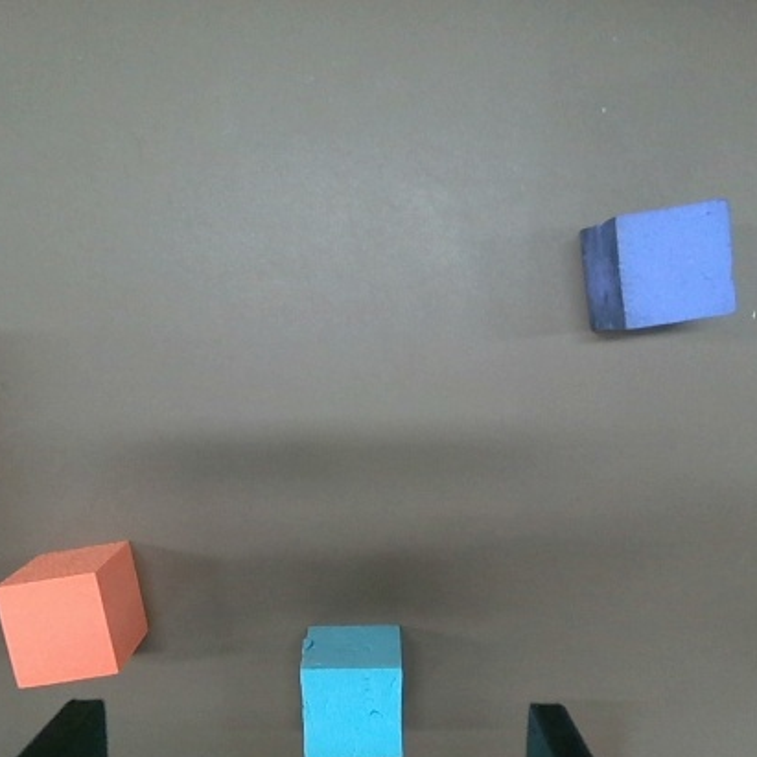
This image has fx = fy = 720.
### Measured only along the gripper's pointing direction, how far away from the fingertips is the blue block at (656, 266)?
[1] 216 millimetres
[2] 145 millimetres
[1]

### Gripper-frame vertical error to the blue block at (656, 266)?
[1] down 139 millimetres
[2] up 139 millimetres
[2]

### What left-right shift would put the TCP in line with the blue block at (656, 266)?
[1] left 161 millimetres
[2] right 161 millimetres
[2]

